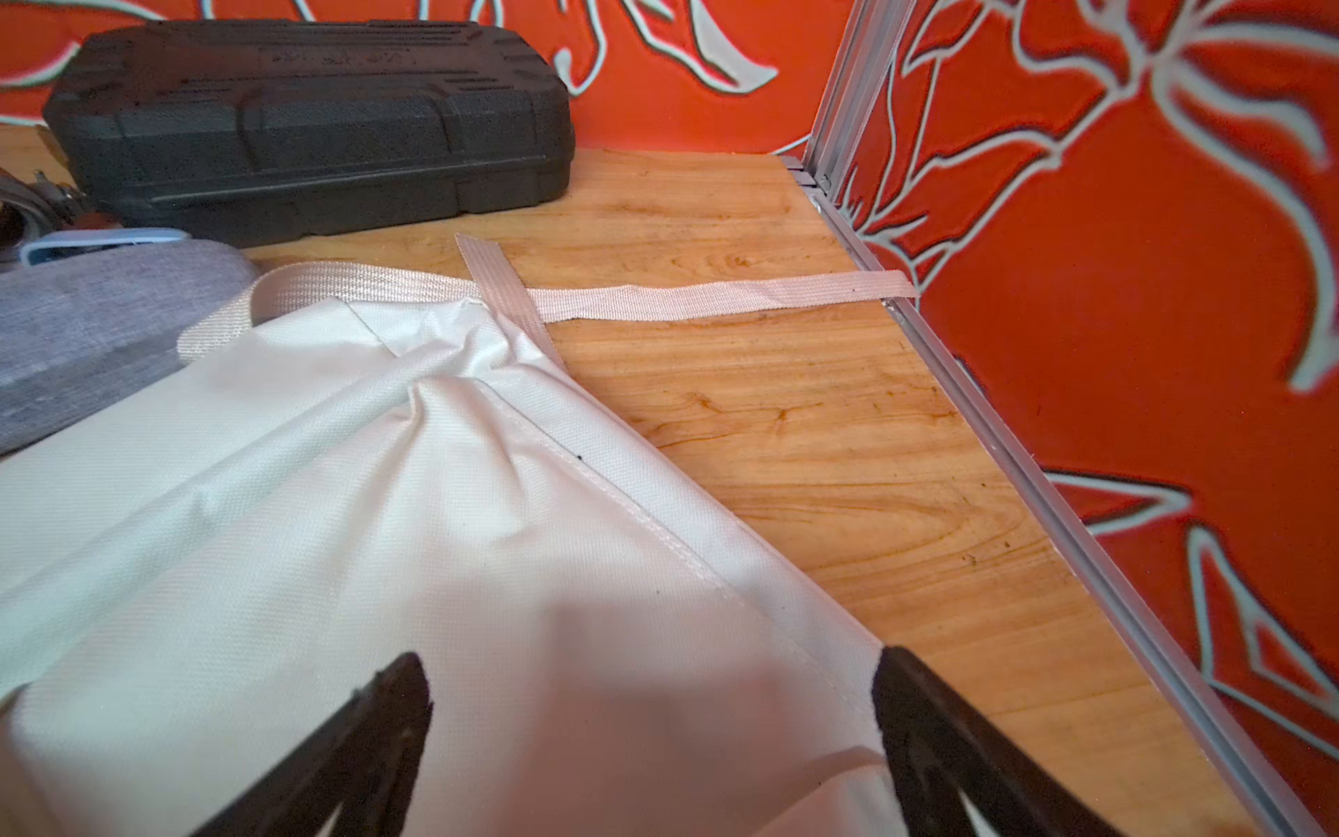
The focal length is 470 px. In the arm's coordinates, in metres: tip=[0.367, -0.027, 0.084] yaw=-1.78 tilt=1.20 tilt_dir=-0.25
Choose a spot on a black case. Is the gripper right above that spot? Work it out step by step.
Black case: pixel (244, 132)
Going straight down, the gripper lands at: (629, 739)
Error right in the image ≈ -0.195 m
Error up in the image ≈ 0.221 m
Image right, in the arm's axes = (cos(yaw), sin(yaw)) = (cos(-1.78), sin(-1.78)) = (-0.208, -0.978)
Image up, in the arm's axes = (-sin(yaw), cos(yaw)) = (0.978, -0.208)
Move = error right × image right + error up × image up = -0.195 × (-0.208, -0.978) + 0.221 × (0.978, -0.208) = (0.257, 0.145) m
New position = tip + move = (0.367, -0.027) + (0.257, 0.145) = (0.624, 0.118) m
Length of the move = √(0.257² + 0.145²) = 0.295 m
Lined up (within 0.02 m)? 0.295 ≥ 0.02, so no
